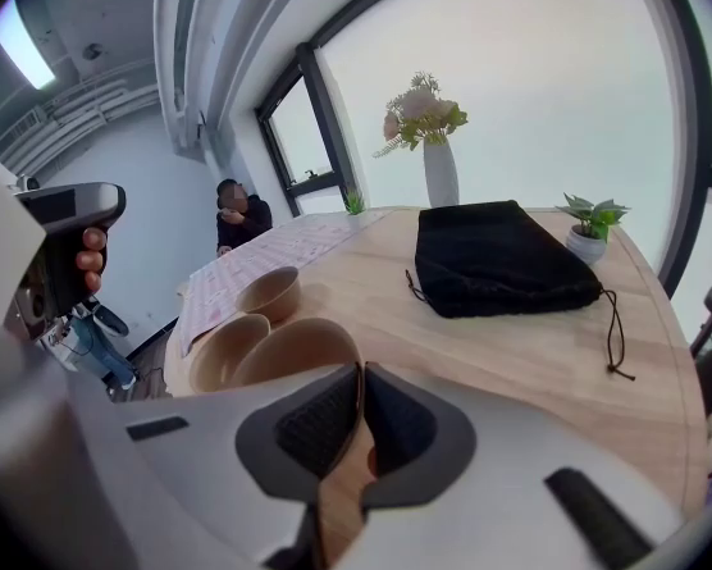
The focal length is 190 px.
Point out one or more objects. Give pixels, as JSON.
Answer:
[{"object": "round tan wooden bowl", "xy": [283, 349]}]

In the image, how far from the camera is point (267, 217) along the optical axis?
156.2 cm

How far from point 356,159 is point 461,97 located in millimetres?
715

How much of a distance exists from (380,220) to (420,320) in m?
0.429

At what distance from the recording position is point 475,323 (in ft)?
0.602

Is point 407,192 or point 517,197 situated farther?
point 407,192

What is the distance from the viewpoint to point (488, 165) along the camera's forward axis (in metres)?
0.615

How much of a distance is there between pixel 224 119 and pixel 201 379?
233.9 cm

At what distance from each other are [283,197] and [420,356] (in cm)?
205.0

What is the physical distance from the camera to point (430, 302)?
8.59 inches

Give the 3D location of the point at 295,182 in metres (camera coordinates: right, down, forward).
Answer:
(-0.620, -1.017, 1.740)

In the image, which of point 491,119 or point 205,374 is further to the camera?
point 491,119

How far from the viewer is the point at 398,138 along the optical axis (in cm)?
35.4

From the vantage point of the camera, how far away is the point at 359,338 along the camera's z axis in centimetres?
22.4

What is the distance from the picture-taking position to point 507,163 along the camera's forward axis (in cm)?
55.3

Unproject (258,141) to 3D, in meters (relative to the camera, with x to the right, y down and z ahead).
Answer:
(-0.955, -1.343, 1.453)

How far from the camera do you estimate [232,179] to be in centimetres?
135.6

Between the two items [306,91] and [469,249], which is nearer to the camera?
[469,249]
